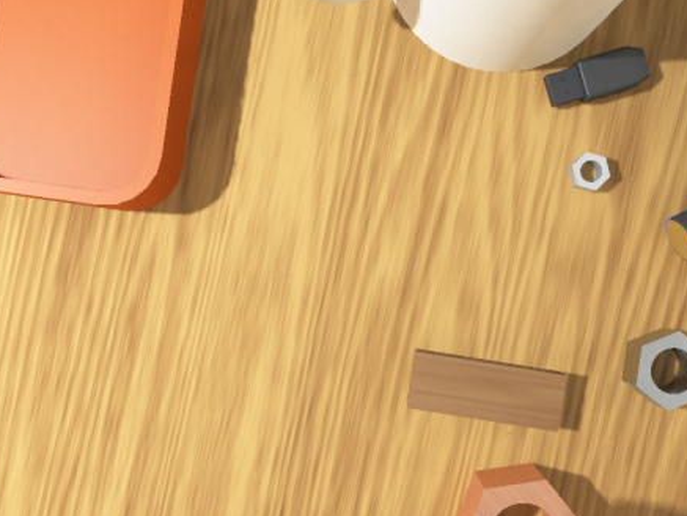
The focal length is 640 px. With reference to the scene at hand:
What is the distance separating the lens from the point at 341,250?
0.817 feet

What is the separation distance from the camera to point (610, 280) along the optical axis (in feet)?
0.807

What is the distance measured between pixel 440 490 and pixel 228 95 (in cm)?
17.4

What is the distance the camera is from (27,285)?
0.252m

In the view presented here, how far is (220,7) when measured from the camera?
0.252m

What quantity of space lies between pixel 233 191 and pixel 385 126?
0.064 meters

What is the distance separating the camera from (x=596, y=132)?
0.810ft

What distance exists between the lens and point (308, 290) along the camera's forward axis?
0.818 feet

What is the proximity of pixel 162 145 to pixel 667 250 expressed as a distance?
193mm

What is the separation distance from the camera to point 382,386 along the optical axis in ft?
0.813

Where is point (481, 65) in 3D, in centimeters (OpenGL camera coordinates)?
(5.2, 7.3, -24.3)

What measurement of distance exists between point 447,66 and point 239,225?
0.332 ft

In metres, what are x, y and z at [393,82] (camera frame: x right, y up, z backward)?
(0.020, 0.068, -0.249)

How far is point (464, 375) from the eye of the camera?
236 mm
